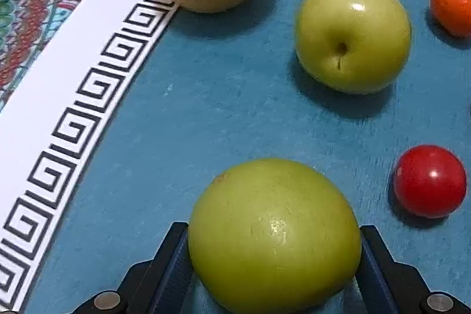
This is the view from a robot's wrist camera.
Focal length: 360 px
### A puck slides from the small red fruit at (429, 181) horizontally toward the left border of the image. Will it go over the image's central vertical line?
yes

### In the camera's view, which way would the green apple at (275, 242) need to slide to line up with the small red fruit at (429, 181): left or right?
right

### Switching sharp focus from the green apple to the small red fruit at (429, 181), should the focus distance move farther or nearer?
farther

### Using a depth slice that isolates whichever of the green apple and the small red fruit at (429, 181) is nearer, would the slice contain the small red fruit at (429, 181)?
no

